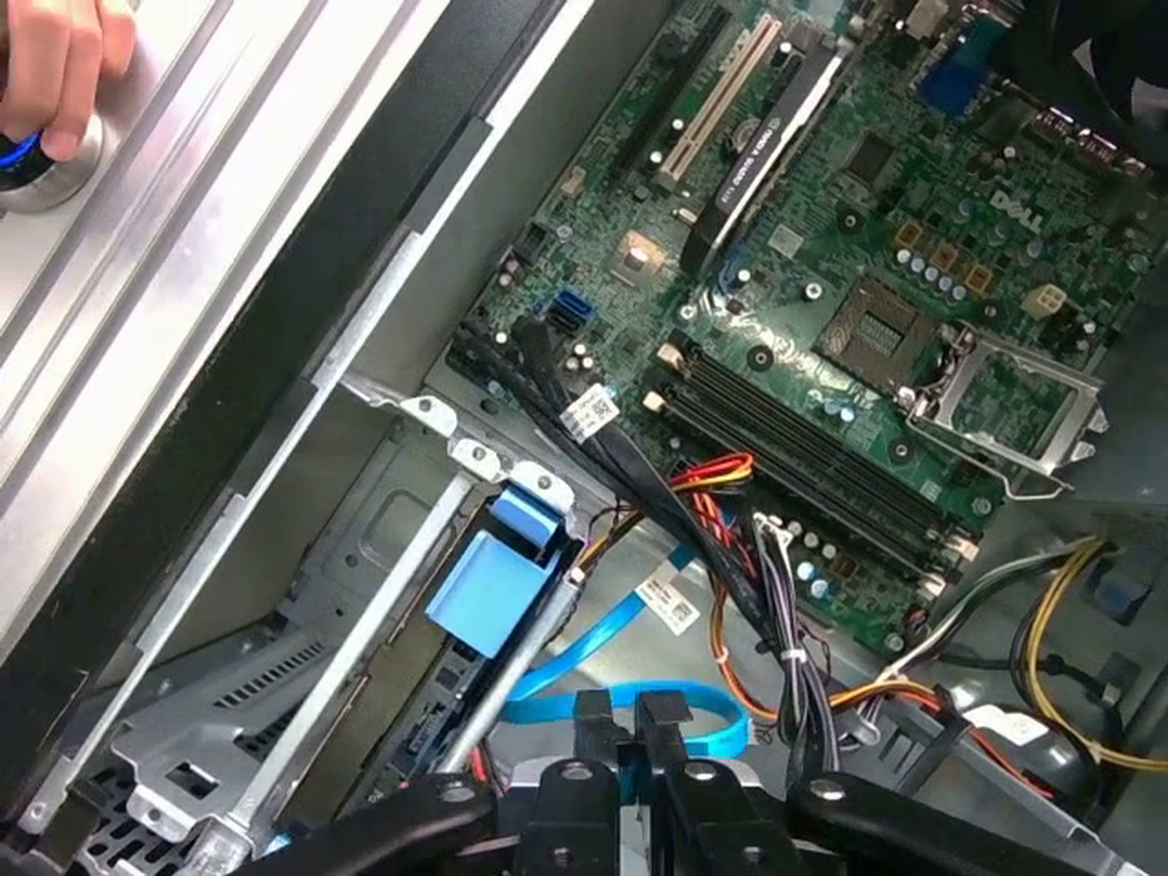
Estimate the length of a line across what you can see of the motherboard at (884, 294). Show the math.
Actual size ≈ 25.4 cm
Edges: (634, 76), (1077, 462)
Size in the image = √((1077 − 634)² + (462 − 76)²) = 588 px
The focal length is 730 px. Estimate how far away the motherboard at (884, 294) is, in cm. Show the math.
Distance = focal length × actual size ÷ size in the image = 730 × 25.4 ÷ 588 = 31.5 cm
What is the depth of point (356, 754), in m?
0.187
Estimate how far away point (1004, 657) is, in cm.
32.6
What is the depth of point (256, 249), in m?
0.350
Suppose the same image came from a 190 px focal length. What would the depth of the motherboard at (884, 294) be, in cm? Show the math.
Distance = focal length × actual size ÷ size in the image = 190 × 25.4 ÷ 588 = 8.2 cm
